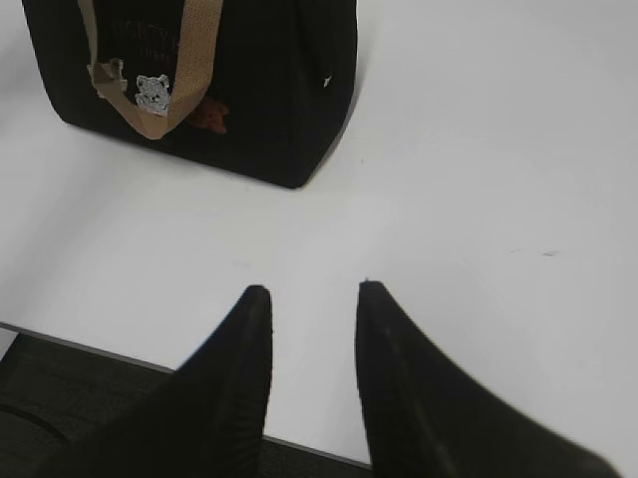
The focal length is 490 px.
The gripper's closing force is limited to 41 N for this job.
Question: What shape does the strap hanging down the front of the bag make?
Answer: It hangs in a U-shaped loop.

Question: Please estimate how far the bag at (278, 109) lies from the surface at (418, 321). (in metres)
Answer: 0.188 meters.

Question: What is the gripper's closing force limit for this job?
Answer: The closing force limit is 41 N.

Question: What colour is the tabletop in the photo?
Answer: White

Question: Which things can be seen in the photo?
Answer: A bag with a strap and small bear-like decorations, a pale tabletop, a dark floor area with a cable, and two gripper fingers are in view.

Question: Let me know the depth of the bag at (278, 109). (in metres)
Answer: 0.370 meters.

